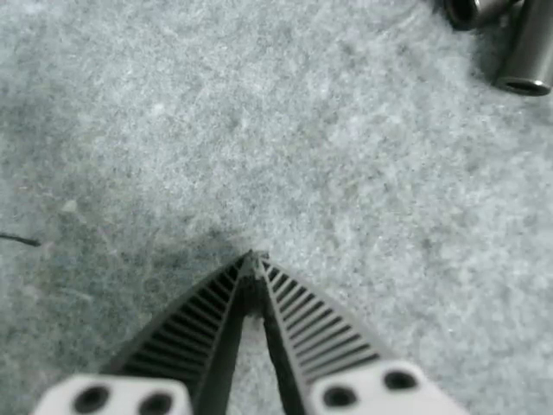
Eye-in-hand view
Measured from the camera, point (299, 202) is 5.7 in away.
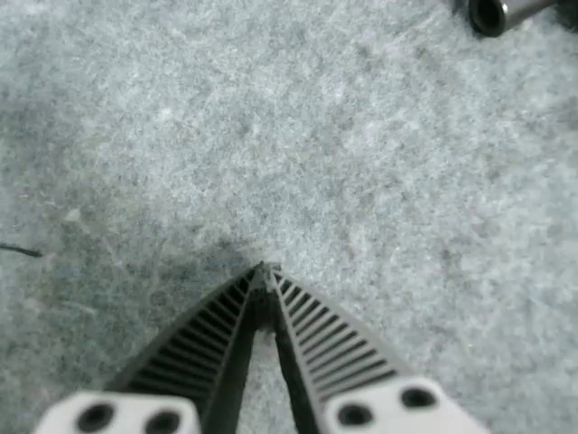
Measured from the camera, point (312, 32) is 6.0 in away.
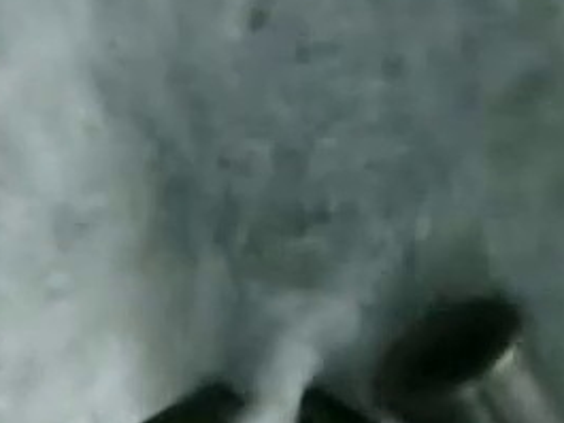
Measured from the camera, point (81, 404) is 4.6 in away.
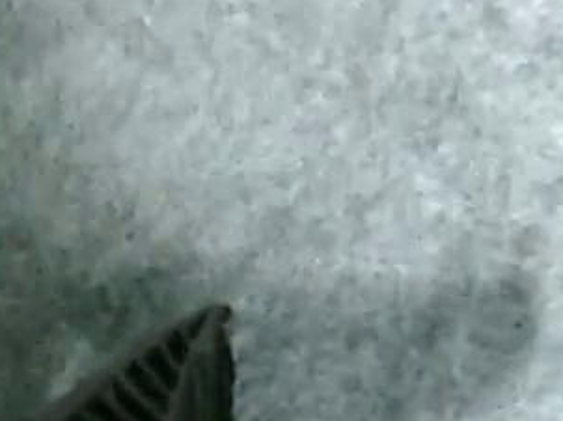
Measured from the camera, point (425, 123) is 5.5 in away.
